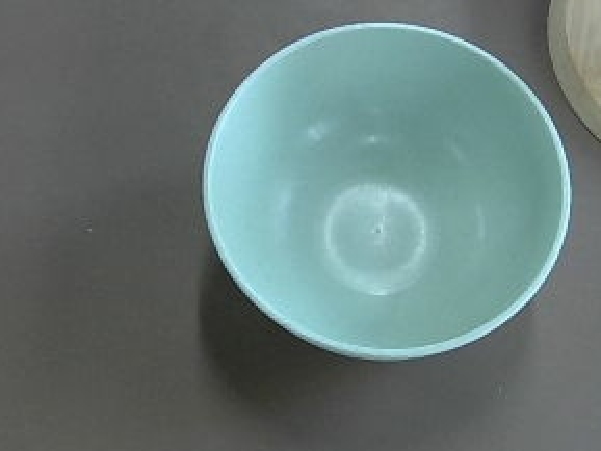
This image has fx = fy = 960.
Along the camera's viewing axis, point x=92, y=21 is 17.5 in out.
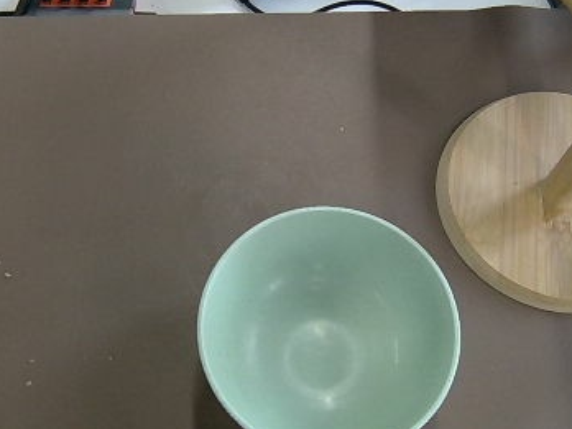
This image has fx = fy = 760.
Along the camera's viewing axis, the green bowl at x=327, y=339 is 16.9 in out.
